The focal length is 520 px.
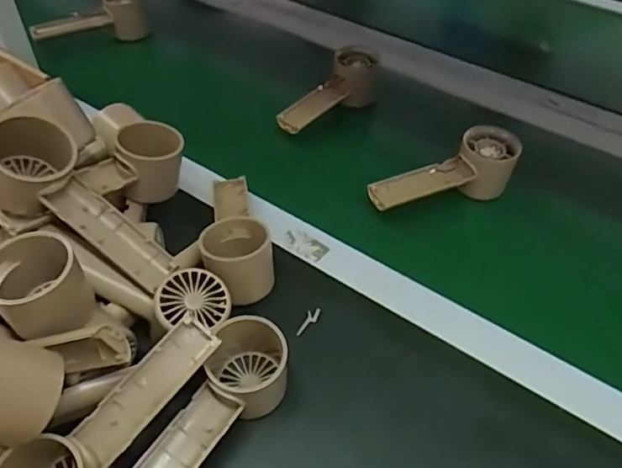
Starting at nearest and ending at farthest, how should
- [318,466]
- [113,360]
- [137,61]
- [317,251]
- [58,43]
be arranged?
[113,360]
[318,466]
[317,251]
[58,43]
[137,61]

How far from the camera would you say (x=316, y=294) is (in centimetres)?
45.5

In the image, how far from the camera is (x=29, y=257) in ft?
1.16

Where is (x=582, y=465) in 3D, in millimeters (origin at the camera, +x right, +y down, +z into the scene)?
(184, 158, 357)

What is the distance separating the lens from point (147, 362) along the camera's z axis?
1.151 ft

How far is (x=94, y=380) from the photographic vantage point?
1.184 ft

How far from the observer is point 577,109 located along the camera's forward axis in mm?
669

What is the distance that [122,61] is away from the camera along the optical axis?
0.86 m

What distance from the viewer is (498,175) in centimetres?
52.5

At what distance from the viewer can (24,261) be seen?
14.00 inches

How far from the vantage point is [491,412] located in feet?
1.27

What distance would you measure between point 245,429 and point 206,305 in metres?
0.10

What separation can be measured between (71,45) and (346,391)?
25.39 inches

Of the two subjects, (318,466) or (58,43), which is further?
(58,43)

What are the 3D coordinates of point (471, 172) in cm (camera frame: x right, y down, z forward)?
(16.0, -6.1, 52.2)

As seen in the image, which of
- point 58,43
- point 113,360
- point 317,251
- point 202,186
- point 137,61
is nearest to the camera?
point 113,360

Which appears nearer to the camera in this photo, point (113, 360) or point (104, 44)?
point (113, 360)

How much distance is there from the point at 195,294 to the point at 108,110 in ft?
0.83

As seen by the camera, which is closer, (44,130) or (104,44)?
(44,130)

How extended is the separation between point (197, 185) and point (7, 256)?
24.2 cm

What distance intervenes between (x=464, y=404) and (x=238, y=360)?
176 millimetres

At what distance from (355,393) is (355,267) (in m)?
0.12

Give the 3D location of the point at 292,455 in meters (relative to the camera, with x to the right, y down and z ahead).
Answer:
(-0.013, 0.161, 0.382)
